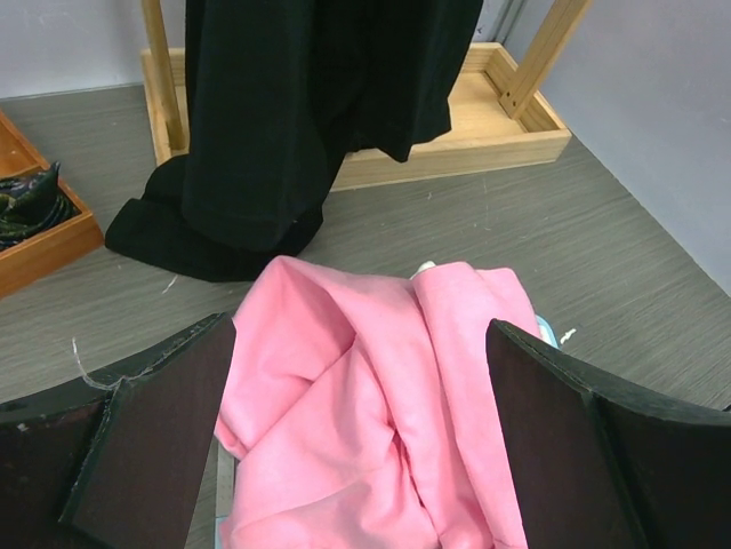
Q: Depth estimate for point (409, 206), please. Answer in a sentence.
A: Measured from the camera, point (409, 206) is 23.1 inches away.
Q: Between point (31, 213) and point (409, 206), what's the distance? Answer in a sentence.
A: The estimated distance from point (409, 206) to point (31, 213) is 16.1 inches.
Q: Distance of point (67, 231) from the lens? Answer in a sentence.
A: The depth of point (67, 231) is 16.7 inches.
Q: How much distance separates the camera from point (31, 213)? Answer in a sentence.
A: The camera depth at point (31, 213) is 16.0 inches.
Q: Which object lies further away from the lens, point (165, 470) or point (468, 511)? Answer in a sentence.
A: Of point (165, 470) and point (468, 511), the more remote from the camera is point (468, 511).
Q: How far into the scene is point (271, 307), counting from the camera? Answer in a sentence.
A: Point (271, 307) has a depth from the camera of 12.2 inches.
